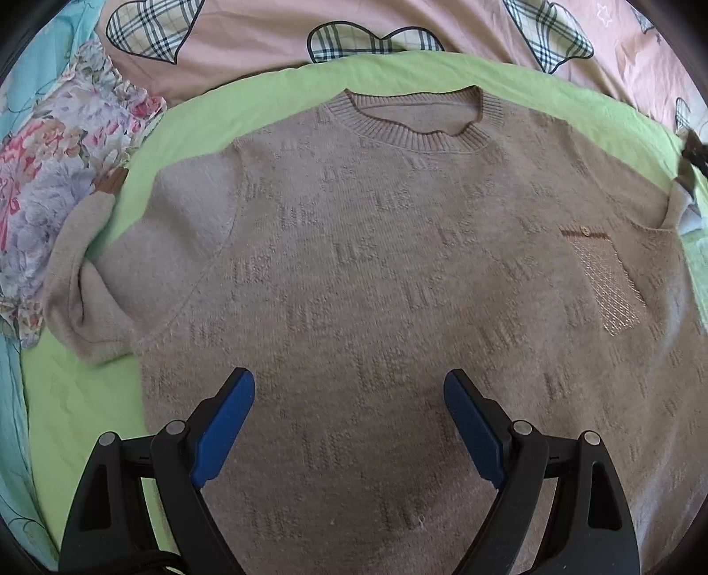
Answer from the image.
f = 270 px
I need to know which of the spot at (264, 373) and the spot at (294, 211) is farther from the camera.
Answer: I'd go with the spot at (294, 211).
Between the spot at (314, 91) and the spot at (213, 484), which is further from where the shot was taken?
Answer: The spot at (314, 91) lies farther out.
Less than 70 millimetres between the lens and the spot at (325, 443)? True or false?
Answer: false
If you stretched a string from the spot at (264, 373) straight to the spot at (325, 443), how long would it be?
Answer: It's about 46 millimetres.
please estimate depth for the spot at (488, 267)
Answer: 144 millimetres or so.
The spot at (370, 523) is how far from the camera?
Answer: The depth is 94 millimetres.
